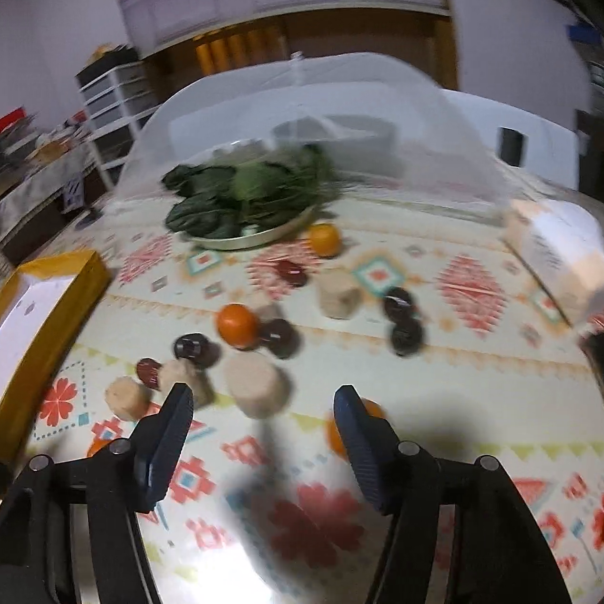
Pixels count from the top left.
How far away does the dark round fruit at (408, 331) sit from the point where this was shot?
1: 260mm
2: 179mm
2

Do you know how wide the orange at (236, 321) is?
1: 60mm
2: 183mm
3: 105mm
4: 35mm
4

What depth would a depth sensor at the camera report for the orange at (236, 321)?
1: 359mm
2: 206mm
2

